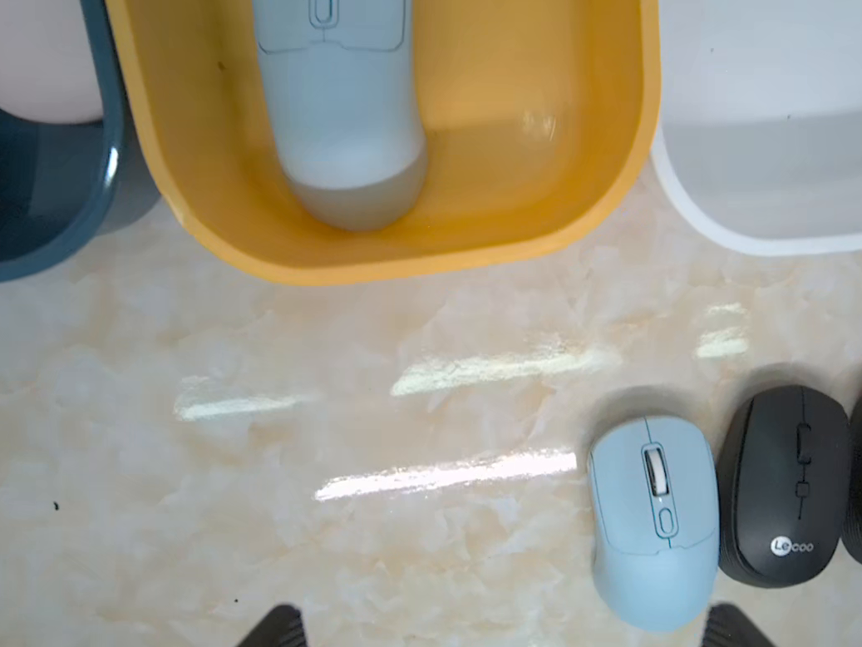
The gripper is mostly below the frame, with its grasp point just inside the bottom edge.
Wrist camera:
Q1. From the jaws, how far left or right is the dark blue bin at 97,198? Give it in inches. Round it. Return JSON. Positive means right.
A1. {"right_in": -5}

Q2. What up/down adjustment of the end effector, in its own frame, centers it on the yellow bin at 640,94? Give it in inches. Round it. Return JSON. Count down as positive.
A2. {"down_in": -3}

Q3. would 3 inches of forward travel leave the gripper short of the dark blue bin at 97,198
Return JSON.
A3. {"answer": true}

